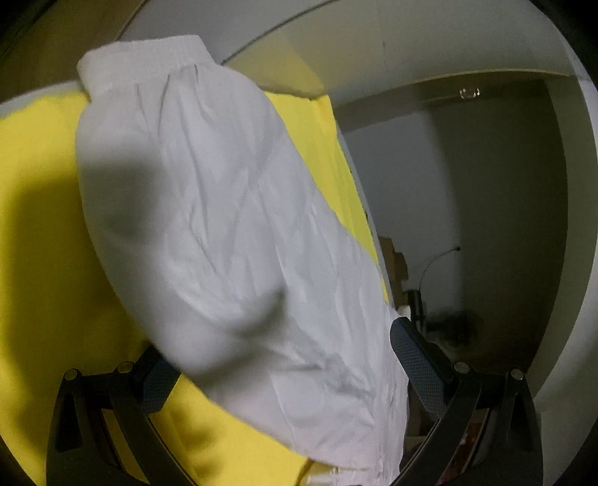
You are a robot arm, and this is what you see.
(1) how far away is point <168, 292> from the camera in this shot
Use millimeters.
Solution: Around 85 millimeters.
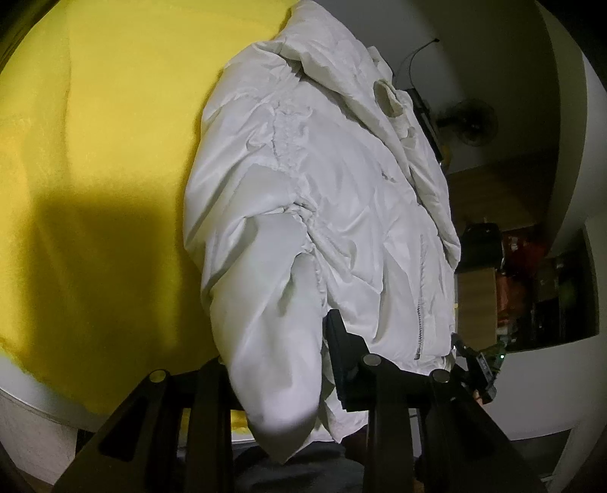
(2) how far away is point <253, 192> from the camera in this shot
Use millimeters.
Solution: Around 93 millimeters.
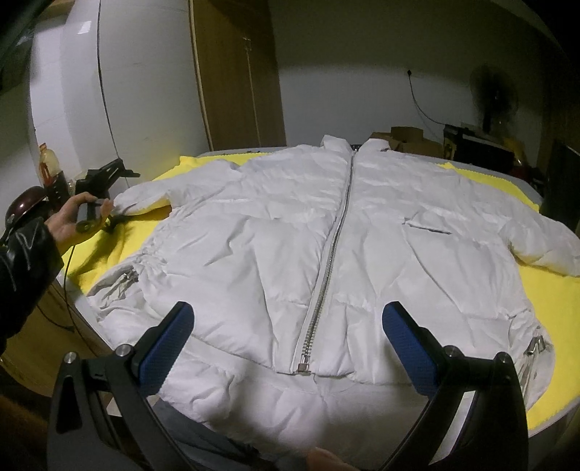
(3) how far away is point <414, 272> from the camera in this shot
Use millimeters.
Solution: Around 198 millimeters.
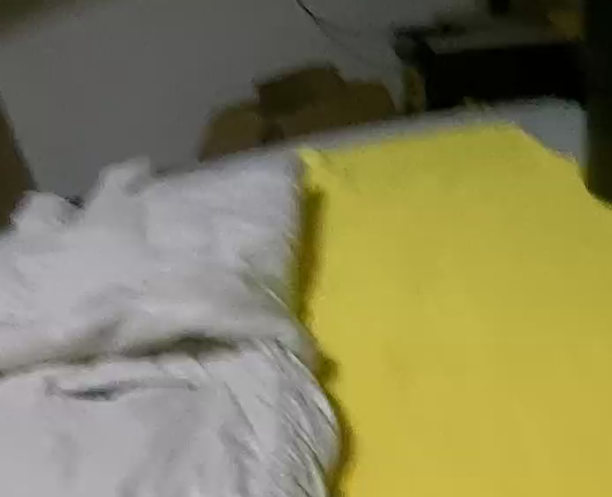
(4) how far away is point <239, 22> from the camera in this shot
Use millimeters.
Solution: Around 1806 millimeters.
